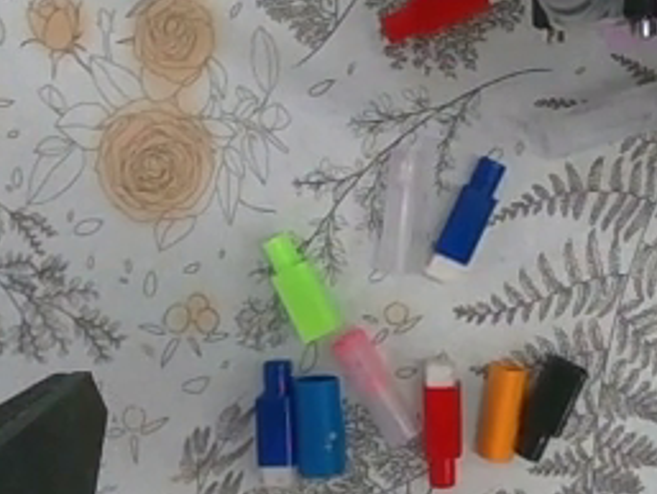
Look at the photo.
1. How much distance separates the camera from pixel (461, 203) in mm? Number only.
341
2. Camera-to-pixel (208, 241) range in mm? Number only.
365
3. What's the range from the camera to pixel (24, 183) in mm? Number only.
373
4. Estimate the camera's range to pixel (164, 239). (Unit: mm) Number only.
367
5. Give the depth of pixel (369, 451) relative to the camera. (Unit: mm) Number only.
362
